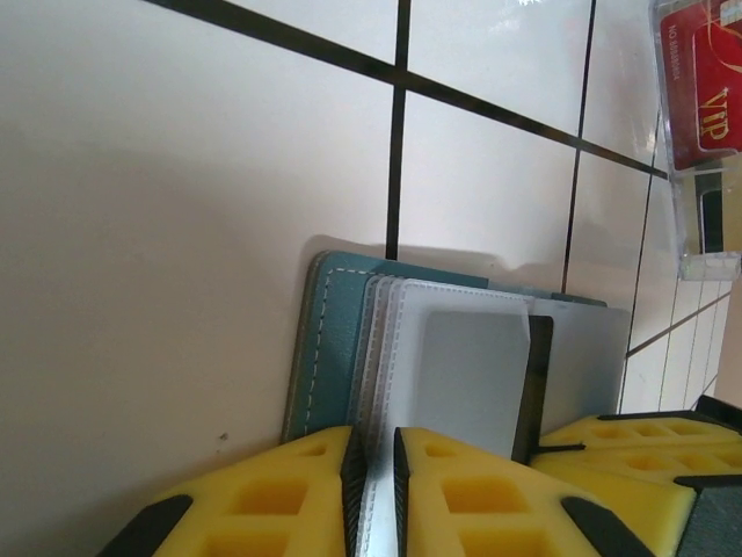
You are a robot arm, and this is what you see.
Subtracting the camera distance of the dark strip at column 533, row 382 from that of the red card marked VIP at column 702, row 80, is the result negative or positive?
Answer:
positive
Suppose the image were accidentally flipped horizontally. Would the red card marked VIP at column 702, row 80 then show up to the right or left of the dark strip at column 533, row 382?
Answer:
left
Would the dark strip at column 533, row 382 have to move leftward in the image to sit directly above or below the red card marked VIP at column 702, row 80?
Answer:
no
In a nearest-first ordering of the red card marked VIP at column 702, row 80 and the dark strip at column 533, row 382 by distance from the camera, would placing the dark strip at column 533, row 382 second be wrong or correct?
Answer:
wrong
